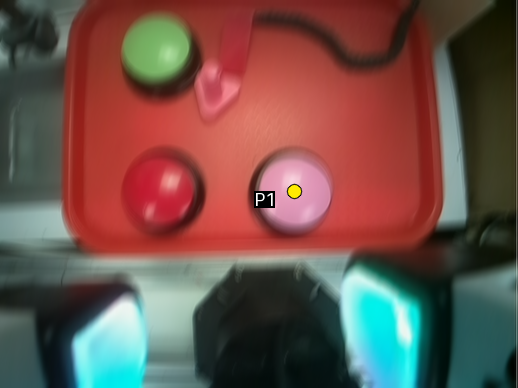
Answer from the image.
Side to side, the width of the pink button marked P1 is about 7 cm.
